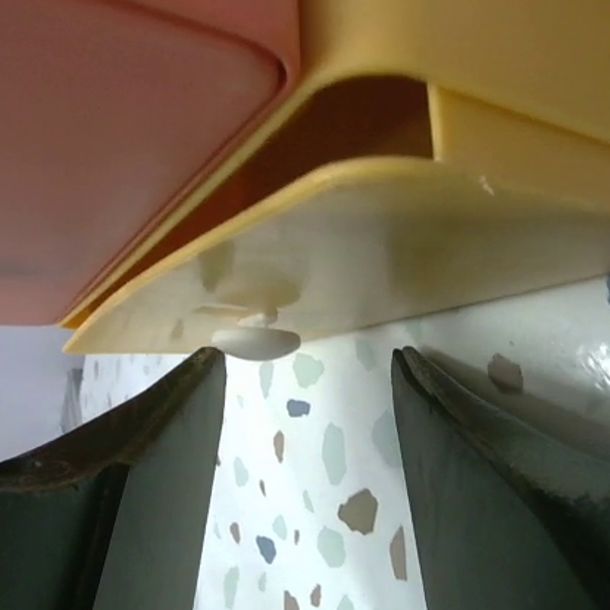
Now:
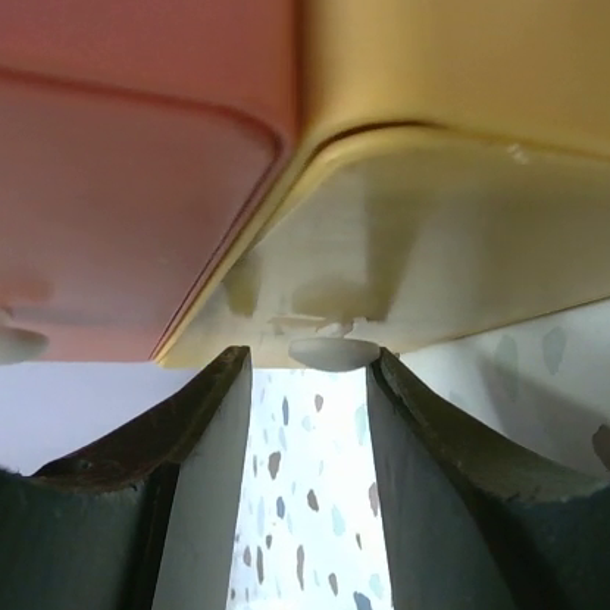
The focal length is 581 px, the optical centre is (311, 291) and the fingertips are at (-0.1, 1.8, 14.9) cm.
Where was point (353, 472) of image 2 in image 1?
[258, 426]
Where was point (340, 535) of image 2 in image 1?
[243, 485]
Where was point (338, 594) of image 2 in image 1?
[240, 541]
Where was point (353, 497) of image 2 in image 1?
[257, 448]
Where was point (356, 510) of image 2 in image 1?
[260, 460]
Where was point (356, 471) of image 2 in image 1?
[261, 424]
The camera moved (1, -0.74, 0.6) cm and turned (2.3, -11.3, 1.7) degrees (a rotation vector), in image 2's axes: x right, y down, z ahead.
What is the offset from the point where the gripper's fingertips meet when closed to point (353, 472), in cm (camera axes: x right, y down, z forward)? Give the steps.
In image 1: (258, 426)
Lens distortion: small
Corrected for the turn = (258, 426) rotated by (-2.3, 11.3, -1.7) degrees = (377, 451)
Parallax in x = 377 - 353 = 24 px
Pixels from centre = 377 - 311 = 66 px
Depth = (focal length × move right - pixels from centre × move ahead) / parallax = (581 × 1 - 66 × 0.6) / 24 = (581 - 39.6) / 24 = 541.4 / 24 = 22.6 cm
Right of the camera = (x - centre x) × depth / focal length = (353 - 311) × 22.6 / 581 = 1.6 cm
Down from the camera = (y - centre y) × depth / focal length = (472 - 291) × 22.6 / 581 = 7.0 cm
From the fingertips = (right, down, depth) - fingertips = (1.6, 7.0, 22.6) - (-0.1, 1.8, 14.9) = (1.7, 5.2, 7.7) cm
Between the fingers? no
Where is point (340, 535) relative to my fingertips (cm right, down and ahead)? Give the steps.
In image 1: (243, 485)
Lens distortion: small
Corrected for the turn = (243, 485) rotated by (-2.3, 11.3, -1.7) degrees = (364, 511)
Parallax in x = 364 - 340 = 24 px
Pixels from centre = 364 - 311 = 53 px
Depth = (focal length × move right - pixels from centre × move ahead) / parallax = (581 × 1 - 53 × 0.6) / 24 = (581 - 31.8) / 24 = 549.2 / 24 = 22.9 cm
Right of the camera = (x - centre x) × depth / focal length = (340 - 311) × 22.9 / 581 = 1.1 cm
Down from the camera = (y - centre y) × depth / focal length = (535 - 291) × 22.9 / 581 = 9.6 cm
From the fingertips = (right, down, depth) - fingertips = (1.1, 9.6, 22.9) - (-0.1, 1.8, 14.9) = (1.2, 7.8, 8.0) cm
Between the fingers? no
